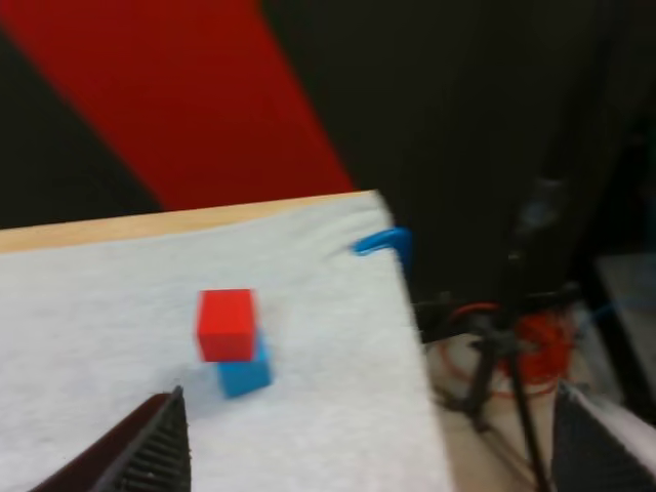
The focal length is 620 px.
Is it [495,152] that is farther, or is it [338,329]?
[495,152]

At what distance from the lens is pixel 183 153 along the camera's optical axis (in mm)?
962

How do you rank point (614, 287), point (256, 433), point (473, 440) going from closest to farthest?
point (256, 433), point (473, 440), point (614, 287)

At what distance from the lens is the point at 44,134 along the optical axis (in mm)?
895

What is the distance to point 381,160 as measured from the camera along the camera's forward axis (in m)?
1.023

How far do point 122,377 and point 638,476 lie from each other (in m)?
0.479

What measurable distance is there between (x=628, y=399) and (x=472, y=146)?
68.2 centimetres

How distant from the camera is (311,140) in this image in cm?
97.8

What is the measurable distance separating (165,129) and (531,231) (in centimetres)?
54.0

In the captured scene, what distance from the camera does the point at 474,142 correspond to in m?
1.011

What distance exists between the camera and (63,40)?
0.790 meters

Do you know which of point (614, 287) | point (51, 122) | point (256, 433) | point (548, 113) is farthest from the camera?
point (614, 287)

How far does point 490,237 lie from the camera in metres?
1.206

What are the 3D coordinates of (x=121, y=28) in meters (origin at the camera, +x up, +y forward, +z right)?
(0.285, 0.789, -0.268)

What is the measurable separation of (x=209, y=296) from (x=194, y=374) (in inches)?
3.28

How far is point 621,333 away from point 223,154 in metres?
0.914

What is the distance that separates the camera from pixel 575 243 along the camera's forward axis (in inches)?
49.62

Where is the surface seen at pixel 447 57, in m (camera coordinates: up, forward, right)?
(0.277, 0.880, 0.157)

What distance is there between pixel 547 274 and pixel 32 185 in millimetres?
1002

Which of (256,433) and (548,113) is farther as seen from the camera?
(548,113)

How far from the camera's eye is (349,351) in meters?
0.528

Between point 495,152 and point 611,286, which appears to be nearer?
point 495,152

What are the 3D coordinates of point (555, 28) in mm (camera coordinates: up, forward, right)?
(310, 858, 299)
